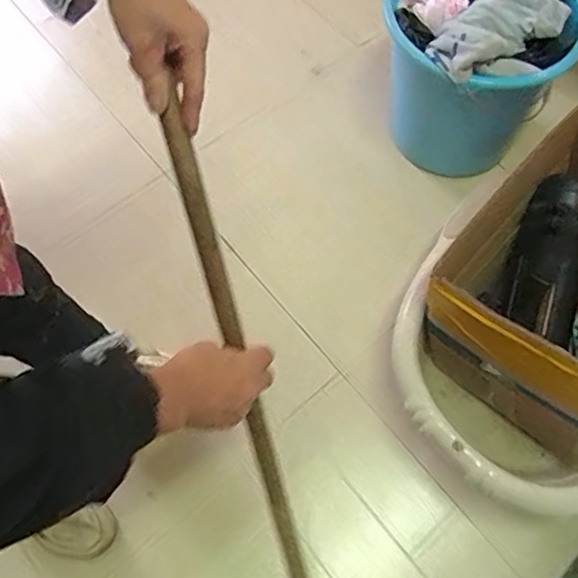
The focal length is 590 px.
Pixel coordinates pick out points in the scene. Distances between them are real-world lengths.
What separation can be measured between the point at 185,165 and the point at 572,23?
0.866 metres

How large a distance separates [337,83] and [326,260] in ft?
1.560

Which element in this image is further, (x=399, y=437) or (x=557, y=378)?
(x=399, y=437)

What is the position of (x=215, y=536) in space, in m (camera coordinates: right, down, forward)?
(-0.121, 0.414, 1.053)

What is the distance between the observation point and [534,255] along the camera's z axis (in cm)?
103.1

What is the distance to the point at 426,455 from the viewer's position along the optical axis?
3.520ft

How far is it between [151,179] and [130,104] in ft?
0.615

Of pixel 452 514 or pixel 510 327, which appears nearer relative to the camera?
pixel 510 327

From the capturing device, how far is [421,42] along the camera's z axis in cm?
100.2

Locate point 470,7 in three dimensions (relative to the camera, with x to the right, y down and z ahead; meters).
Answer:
(0.332, -0.517, 1.032)

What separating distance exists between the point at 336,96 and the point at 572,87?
56.2 centimetres

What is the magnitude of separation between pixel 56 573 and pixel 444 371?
0.723m

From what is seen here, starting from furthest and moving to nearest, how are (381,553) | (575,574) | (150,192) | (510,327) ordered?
(150,192) → (381,553) → (575,574) → (510,327)

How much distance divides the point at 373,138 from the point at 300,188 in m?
0.211

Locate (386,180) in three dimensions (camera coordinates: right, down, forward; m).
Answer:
(0.220, -0.245, 1.318)

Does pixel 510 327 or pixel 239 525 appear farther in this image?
pixel 239 525

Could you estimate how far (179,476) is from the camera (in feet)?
3.520

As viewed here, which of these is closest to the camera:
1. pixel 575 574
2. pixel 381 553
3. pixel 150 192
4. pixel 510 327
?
pixel 510 327

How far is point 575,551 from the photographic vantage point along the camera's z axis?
0.954 metres

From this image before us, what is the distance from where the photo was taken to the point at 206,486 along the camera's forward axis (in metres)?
1.071

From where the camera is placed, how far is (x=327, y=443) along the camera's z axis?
1.088 m

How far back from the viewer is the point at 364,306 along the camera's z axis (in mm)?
1184

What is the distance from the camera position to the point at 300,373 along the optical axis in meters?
1.136
